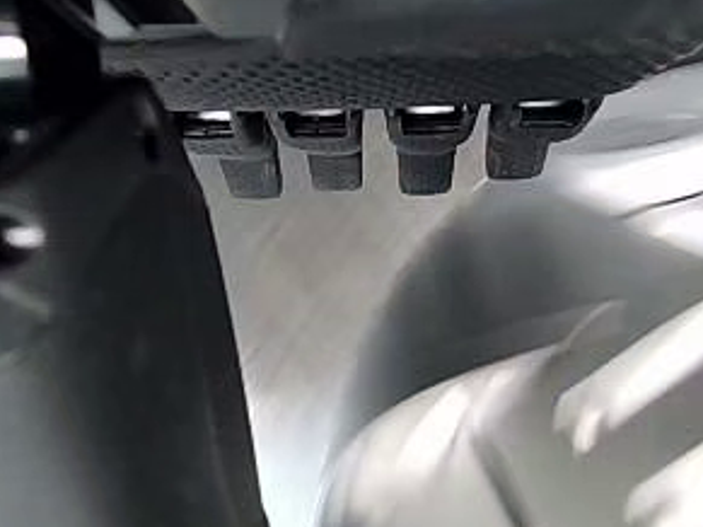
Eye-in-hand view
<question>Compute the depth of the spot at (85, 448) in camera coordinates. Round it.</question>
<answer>0.05 m</answer>
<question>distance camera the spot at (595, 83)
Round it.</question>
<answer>0.09 m</answer>
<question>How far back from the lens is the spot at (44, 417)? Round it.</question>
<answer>0.05 m</answer>
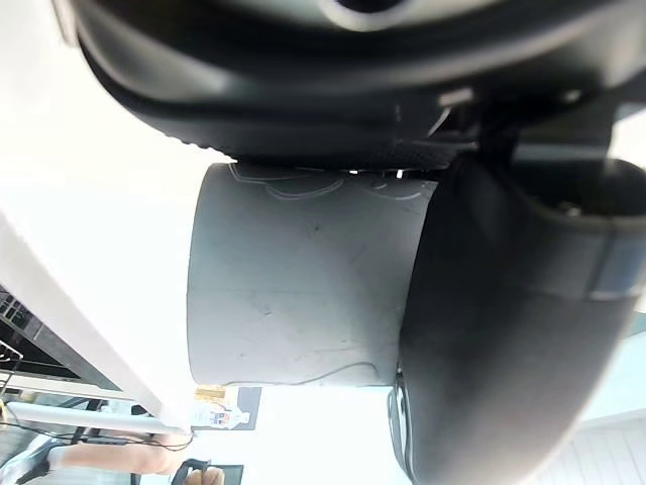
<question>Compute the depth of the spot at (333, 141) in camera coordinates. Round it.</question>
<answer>0.06 m</answer>
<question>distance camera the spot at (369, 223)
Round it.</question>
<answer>0.07 m</answer>
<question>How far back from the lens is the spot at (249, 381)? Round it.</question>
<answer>0.08 m</answer>
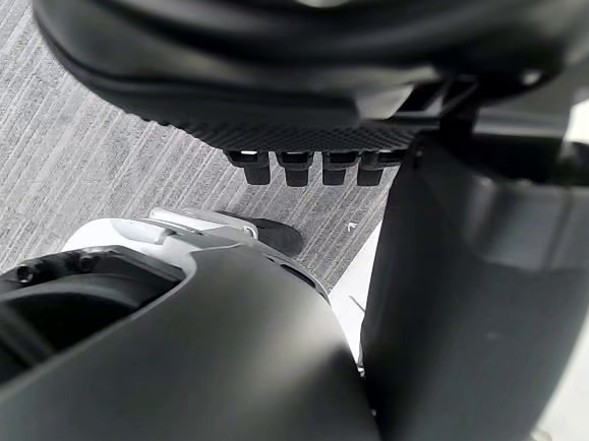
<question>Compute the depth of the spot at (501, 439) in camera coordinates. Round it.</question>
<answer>0.07 m</answer>
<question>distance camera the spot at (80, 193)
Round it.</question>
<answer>0.60 m</answer>
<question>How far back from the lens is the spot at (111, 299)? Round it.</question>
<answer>0.09 m</answer>
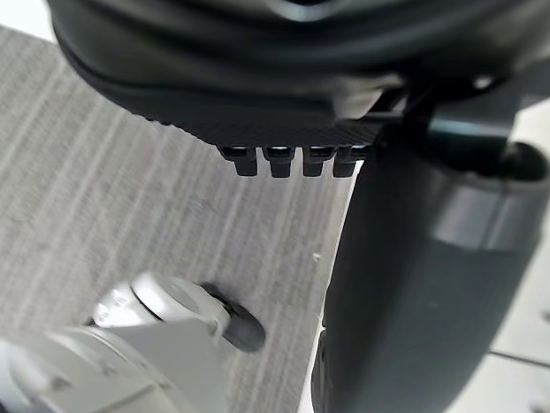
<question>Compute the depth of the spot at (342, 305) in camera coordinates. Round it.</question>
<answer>0.07 m</answer>
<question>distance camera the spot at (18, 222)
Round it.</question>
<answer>0.55 m</answer>
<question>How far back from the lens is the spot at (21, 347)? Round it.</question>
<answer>0.14 m</answer>
